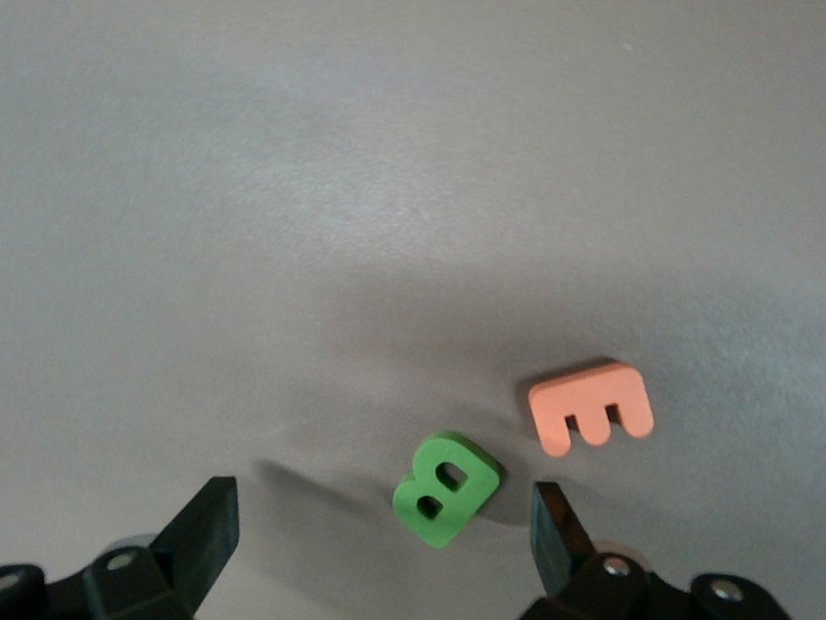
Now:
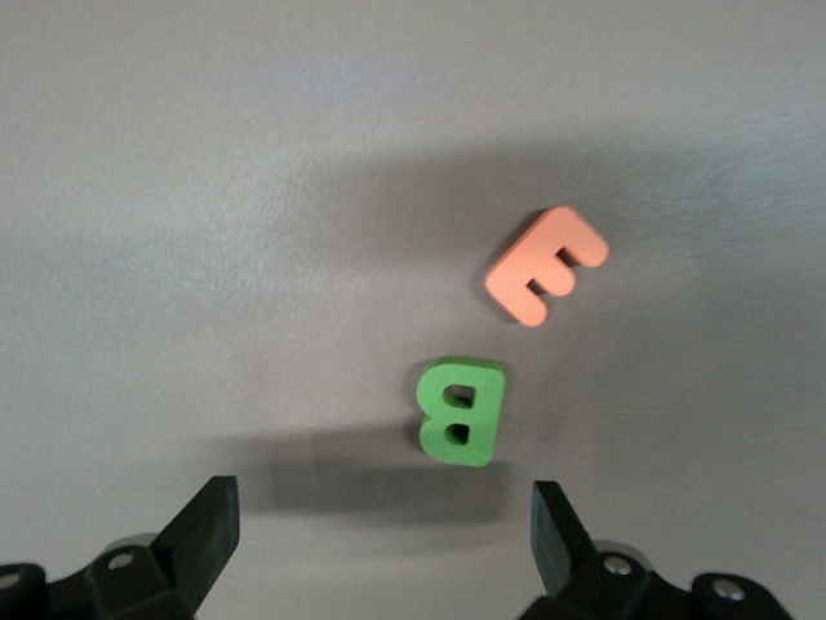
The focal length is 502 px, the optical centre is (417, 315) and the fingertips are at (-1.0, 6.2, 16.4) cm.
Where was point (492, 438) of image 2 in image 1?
[459, 527]
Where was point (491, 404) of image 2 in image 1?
[474, 498]
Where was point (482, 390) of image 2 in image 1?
[473, 482]
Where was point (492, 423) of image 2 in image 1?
[467, 515]
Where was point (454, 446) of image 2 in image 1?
[420, 516]
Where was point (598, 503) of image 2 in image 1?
out of view
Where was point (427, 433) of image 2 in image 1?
[403, 492]
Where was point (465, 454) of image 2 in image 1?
[426, 528]
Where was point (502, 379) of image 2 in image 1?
[496, 482]
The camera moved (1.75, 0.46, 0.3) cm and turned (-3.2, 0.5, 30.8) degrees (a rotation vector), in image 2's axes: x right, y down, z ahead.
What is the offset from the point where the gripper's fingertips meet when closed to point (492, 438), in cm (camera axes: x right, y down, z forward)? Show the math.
Match in image 1: (459, 527)
Lens distortion: small
With the camera's turn undone = (459, 527) rotated by (3.2, -0.5, -30.8) degrees = (547, 447)
Shift in x = 547 - 492 = 55 px
Pixels from centre = 547 - 417 = 130 px
Depth = (focal length * move right - pixels from centre * move ahead) / shift = (502 * 1.75 - 130 * 0.3) / 55 = (878.5 - 39) / 55 = 839.5 / 55 = 15.3 cm
Right of the camera = (x - centre x) * depth / focal length = (492 - 417) * 15.3 / 502 = 2.3 cm
Down from the camera = (y - centre y) * depth / focal length = (438 - 315) * 15.3 / 502 = 3.7 cm
From the fingertips = (right, down, depth) - fingertips = (2.3, 3.7, 15.3) - (-1.0, 6.2, 16.4) = (3.3, -2.5, -1.1) cm
Between the fingers? no
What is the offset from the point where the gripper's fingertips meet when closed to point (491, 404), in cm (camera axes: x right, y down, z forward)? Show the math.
Match in image 1: (474, 498)
Lens distortion: small
With the camera's turn undone = (474, 498) rotated by (3.2, -0.5, -30.8) degrees = (546, 415)
Shift in x = 546 - 491 = 55 px
Pixels from centre = 546 - 417 = 129 px
Depth = (focal length * move right - pixels from centre * move ahead) / shift = (502 * 1.75 - 129 * 0.3) / 55 = (878.5 - 38.7) / 55 = 839.8 / 55 = 15.3 cm
Right of the camera = (x - centre x) * depth / focal length = (491 - 417) * 15.3 / 502 = 2.3 cm
Down from the camera = (y - centre y) * depth / focal length = (404 - 315) * 15.3 / 502 = 2.7 cm
From the fingertips = (right, down, depth) - fingertips = (2.3, 2.7, 15.3) - (-1.0, 6.2, 16.4) = (3.3, -3.5, -1.1) cm
Between the fingers? no
